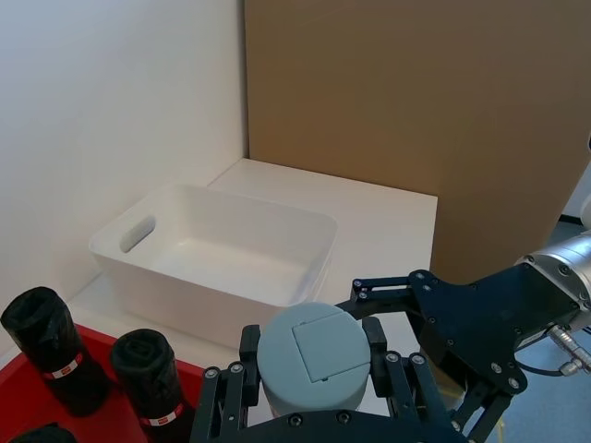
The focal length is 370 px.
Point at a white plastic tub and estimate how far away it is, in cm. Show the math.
Location: (204, 262)
Endpoints: (190, 333), (223, 193)
Apparent size = √((223 - 190)² + (333 - 193)²) = 144 px
Physical size ≈ 22.1 cm
Distance = focal length · physical size / apparent size = 370 · 22.1 / 144 = 56.8 cm
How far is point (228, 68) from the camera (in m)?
0.800
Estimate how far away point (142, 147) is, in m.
0.607
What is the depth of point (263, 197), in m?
0.791
